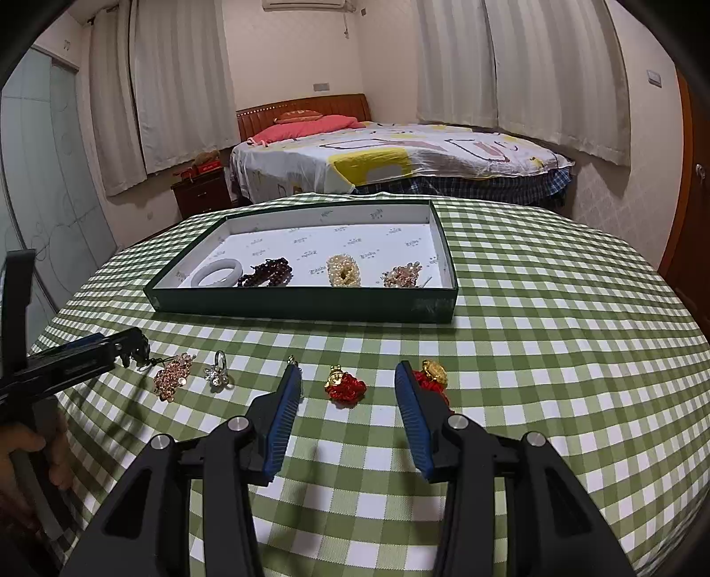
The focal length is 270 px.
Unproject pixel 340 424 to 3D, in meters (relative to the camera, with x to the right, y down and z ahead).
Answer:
(-0.004, 0.073, 0.154)

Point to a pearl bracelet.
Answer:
[344,270]

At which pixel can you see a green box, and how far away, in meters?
[306, 306], 0.221 meters

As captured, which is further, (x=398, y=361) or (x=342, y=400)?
(x=398, y=361)

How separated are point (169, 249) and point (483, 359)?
1.757 feet

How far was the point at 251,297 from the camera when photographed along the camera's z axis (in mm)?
225

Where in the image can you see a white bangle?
(218, 273)

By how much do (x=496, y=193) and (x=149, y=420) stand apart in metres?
1.080

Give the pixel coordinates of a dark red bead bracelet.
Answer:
[266,275]

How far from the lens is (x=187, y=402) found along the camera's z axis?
0.172 metres

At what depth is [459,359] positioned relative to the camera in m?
0.180

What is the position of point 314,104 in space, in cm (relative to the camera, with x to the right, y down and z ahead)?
(-30.6, -196.5, 214.3)

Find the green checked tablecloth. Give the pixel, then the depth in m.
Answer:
(554,355), 0.164 m

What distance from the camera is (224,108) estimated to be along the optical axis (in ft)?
5.664

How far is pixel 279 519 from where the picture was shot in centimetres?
10.8

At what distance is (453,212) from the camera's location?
1.234 feet

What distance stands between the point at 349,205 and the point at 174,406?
326 mm

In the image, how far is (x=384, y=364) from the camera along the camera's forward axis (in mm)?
186

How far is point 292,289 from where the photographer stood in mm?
210

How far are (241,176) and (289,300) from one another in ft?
6.367

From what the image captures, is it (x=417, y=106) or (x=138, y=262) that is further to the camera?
(x=417, y=106)

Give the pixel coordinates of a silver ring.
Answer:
(218,377)
